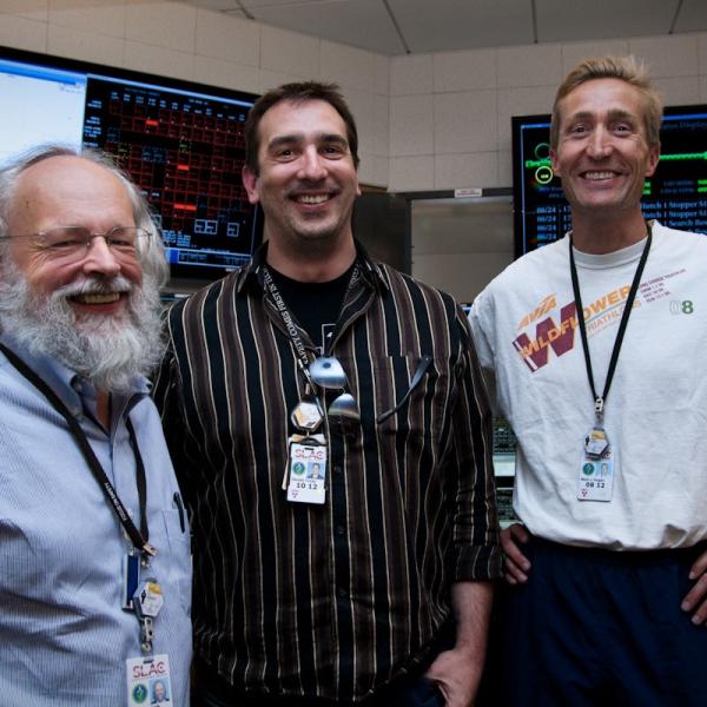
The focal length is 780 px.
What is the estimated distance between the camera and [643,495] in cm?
147

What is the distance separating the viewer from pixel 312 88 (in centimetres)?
168

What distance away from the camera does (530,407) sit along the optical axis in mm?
1641

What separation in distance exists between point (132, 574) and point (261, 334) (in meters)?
0.52

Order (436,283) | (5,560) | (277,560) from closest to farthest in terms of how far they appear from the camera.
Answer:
(5,560), (277,560), (436,283)

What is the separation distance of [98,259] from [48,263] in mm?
83

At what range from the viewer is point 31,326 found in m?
1.30

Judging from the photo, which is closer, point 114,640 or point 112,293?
point 114,640

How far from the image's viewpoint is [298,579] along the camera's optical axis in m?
1.39

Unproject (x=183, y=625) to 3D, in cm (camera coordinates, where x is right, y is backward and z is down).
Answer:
(-28, -129, 45)

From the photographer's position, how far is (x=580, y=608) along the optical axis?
4.88 ft

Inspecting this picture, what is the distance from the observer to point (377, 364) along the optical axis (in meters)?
1.51

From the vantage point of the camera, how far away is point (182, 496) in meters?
1.53

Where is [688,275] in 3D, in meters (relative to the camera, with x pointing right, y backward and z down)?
(0.69, -1.60, -0.16)

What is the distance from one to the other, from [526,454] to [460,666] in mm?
442

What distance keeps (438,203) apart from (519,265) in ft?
7.28

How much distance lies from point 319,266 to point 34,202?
0.55 meters

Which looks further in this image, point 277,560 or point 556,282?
point 556,282

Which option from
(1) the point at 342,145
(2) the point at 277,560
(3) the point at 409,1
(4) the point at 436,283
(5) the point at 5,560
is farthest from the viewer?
(4) the point at 436,283

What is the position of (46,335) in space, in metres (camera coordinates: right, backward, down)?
(-0.51, -1.29, -0.03)

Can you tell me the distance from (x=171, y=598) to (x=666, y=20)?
3.49 metres

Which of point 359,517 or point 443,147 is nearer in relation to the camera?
point 359,517

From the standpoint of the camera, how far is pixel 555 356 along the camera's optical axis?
1.64m
